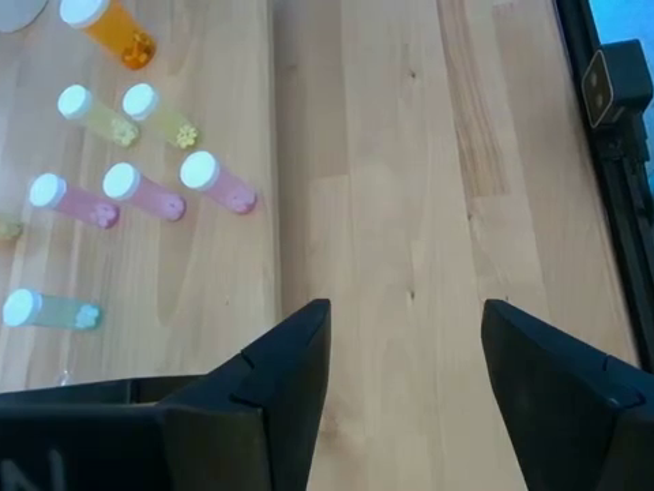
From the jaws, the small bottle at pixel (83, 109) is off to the left as seen in the photo.
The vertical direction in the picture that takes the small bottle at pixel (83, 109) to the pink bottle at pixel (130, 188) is down.
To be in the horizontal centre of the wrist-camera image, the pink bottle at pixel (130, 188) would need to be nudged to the right.
